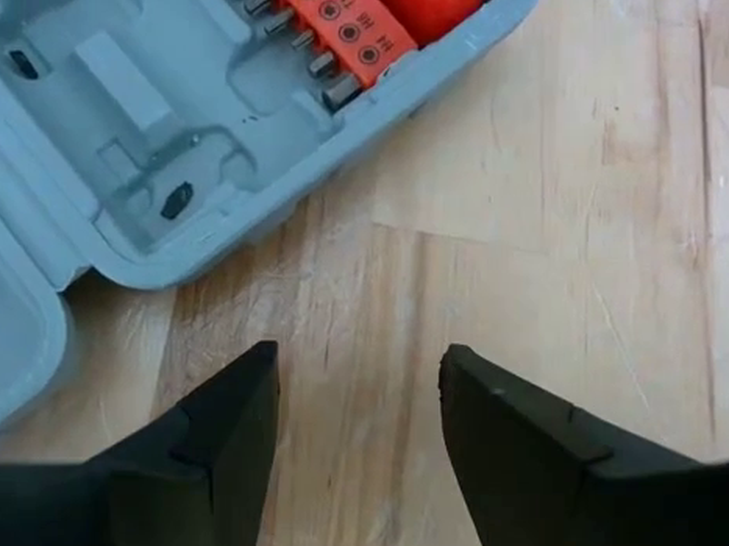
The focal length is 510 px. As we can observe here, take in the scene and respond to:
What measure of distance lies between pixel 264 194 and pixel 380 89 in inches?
1.41

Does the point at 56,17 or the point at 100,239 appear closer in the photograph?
the point at 100,239

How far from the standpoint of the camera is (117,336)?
0.117 m

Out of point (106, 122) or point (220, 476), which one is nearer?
point (220, 476)

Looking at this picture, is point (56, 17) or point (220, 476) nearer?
point (220, 476)

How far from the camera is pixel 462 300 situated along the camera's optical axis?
0.429ft

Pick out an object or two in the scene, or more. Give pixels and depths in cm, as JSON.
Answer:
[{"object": "open light-blue plastic tool case", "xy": [47, 181], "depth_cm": 9.7}]

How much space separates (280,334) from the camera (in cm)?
12.2

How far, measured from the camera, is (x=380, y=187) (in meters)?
0.134

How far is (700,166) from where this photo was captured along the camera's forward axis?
0.149m

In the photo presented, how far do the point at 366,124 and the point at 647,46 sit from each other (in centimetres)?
10.0

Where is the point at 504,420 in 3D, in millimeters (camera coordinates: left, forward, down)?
(-21, 77, 22)

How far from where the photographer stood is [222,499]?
6.1cm

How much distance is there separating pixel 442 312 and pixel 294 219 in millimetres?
44

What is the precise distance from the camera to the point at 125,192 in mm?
113

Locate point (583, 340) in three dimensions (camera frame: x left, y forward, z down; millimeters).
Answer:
(-55, 133, 17)

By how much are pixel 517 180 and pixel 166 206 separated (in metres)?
0.091

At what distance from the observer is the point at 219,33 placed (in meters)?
0.124
